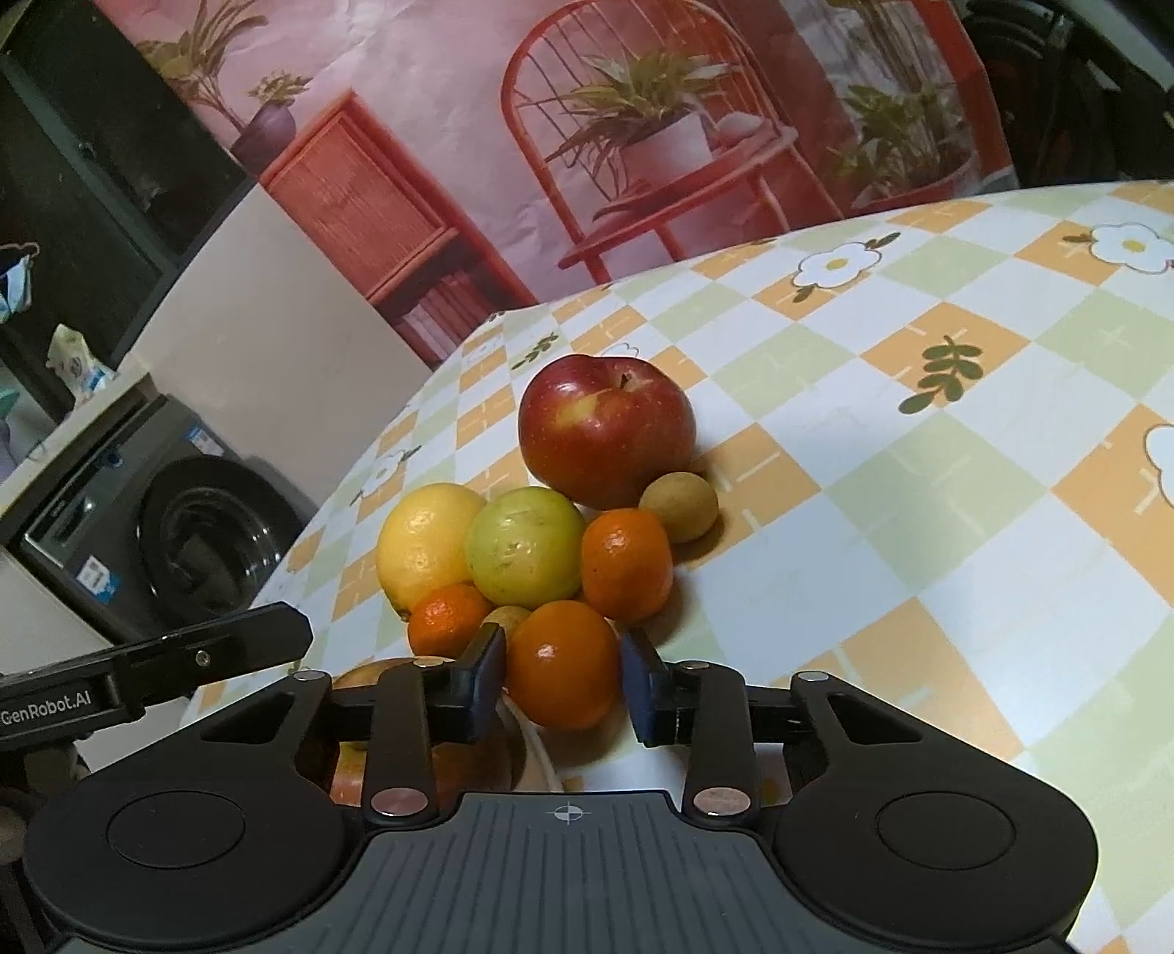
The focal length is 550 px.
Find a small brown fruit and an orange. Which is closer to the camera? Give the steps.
Small brown fruit: pixel (679, 507), depth ≈ 18.0 cm
Orange: pixel (563, 661), depth ≈ 13.3 cm
Comparison: 13.3 < 18.0
Closer: orange
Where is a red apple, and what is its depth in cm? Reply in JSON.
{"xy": [606, 430], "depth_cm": 18.7}
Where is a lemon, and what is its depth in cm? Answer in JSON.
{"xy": [423, 544], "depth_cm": 22.0}
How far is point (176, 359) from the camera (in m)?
1.06
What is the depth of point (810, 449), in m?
0.19
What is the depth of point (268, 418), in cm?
118.3
